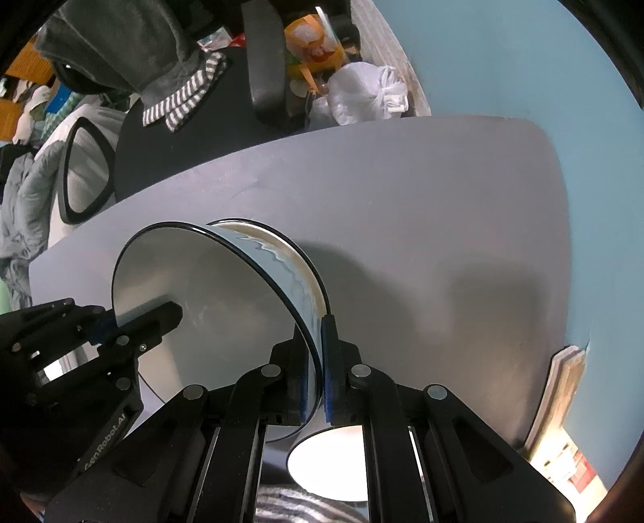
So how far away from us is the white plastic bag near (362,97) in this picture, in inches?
About 18.1in
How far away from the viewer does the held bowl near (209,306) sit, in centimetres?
About 13.8cm
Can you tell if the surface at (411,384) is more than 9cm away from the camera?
Yes
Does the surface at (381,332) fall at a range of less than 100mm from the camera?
No
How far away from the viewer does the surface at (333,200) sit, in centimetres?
About 17.1cm
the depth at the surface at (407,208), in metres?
About 0.163m
